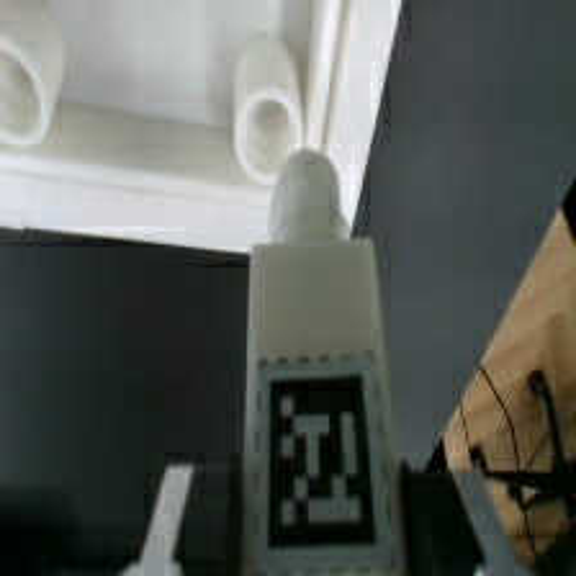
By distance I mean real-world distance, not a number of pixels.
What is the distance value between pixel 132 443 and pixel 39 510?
0.406ft

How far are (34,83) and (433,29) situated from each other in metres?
0.189

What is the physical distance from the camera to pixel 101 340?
29.3 centimetres

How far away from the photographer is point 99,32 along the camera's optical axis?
19.4 cm

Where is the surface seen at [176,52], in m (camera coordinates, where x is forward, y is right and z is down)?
(0.201, -0.057, -0.064)

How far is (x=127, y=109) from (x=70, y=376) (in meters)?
0.157

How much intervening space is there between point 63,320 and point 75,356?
0.079 feet

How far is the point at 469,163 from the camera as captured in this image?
0.811 ft

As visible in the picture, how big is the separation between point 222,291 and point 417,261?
0.444 ft

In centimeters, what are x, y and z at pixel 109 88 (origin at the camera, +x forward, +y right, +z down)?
(20.6, -9.2, -5.5)

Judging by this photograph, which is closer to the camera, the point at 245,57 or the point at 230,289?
the point at 245,57

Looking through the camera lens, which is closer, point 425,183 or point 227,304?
point 425,183

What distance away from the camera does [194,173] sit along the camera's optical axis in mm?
205

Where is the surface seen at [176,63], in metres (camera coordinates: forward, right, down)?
(0.203, -0.058, -0.062)

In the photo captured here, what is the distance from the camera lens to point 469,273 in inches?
11.45

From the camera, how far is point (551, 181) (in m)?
0.258

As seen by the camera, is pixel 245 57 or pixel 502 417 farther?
pixel 502 417

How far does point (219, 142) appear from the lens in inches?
8.54

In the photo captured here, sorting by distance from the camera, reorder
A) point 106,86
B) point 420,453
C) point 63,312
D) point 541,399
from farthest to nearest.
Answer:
point 541,399 > point 420,453 > point 63,312 > point 106,86

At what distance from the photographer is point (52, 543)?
43.2cm

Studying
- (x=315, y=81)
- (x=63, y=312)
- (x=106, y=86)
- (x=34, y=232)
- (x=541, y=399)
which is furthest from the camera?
(x=541, y=399)

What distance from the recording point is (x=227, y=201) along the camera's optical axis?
209 mm

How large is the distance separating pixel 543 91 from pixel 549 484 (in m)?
1.954
